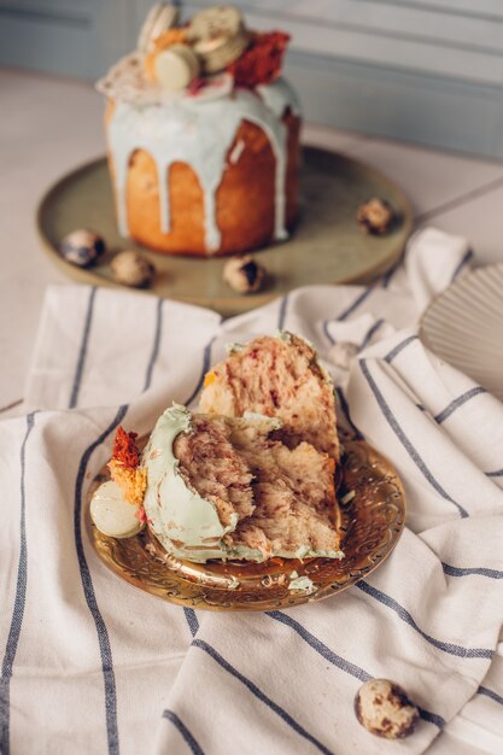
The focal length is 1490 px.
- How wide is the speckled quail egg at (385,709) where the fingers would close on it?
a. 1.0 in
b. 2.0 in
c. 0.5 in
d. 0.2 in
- a.
